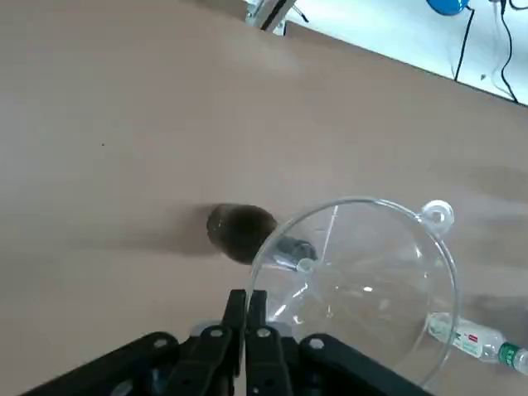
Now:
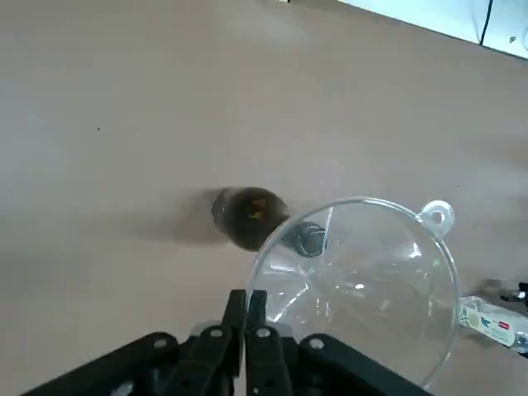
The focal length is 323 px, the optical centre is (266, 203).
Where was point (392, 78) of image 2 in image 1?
[376, 107]
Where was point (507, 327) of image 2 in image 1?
[476, 340]
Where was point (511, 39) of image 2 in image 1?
[482, 76]
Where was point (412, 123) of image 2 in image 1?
[394, 149]
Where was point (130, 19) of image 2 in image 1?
[138, 45]
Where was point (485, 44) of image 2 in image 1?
[459, 80]
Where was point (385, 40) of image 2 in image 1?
[371, 72]
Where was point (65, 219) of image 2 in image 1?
[67, 230]
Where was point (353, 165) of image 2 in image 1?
[339, 186]
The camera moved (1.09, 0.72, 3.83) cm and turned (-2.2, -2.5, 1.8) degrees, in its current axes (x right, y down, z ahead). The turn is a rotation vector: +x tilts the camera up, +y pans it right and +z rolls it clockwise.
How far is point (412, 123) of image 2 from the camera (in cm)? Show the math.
Match in image 1: (394, 149)
Lens distortion: small
Corrected for the turn = (394, 149) rotated by (2.2, 2.5, -1.8) degrees = (410, 131)
Parallax in y = 131 − 123 = 8 px, too small to triangulate
Estimated depth ≈ 63.9 cm
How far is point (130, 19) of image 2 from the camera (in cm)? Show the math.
Match in image 1: (138, 45)
Lens distortion: small
Corrected for the turn = (138, 45) rotated by (2.2, 2.5, -1.8) degrees = (147, 36)
Parallax in x = 147 − 130 = 17 px
Pixels from centre = 147 − 266 = -119 px
Depth = (focal length × move right − pixels from centre × move ahead) ÷ parallax = (323 × 1.09 − (-119) × 3.83) ÷ 17 = (352.07 − (-455.77)) ÷ 17 = 807.84 ÷ 17 = 47.5 cm
